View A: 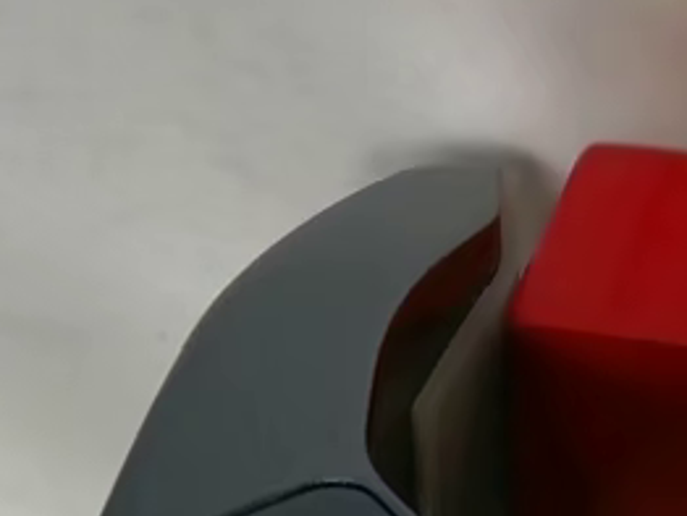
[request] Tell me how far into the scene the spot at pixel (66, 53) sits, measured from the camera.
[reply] 0.157 meters.
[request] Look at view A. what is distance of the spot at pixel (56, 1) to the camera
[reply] 0.153 meters.
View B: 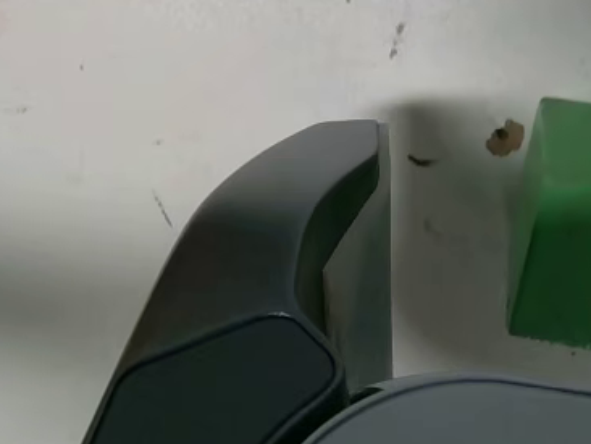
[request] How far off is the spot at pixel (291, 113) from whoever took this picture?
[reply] 0.165 meters.
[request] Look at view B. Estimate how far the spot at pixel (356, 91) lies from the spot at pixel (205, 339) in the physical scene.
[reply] 0.096 meters.
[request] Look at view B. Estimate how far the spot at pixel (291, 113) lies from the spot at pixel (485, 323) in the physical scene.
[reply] 0.084 meters.
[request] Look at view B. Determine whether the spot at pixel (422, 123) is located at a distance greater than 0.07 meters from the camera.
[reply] Yes.
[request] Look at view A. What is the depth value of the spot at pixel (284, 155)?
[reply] 0.153 meters.
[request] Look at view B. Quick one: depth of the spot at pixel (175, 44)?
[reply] 0.165 meters.
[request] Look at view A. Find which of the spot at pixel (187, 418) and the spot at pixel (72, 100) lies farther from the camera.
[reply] The spot at pixel (72, 100).
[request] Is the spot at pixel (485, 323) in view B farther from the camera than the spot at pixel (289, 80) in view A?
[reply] Yes.
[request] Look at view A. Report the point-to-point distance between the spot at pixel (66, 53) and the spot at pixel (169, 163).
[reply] 0.021 meters.
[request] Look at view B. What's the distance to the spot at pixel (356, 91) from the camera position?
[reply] 0.156 meters.
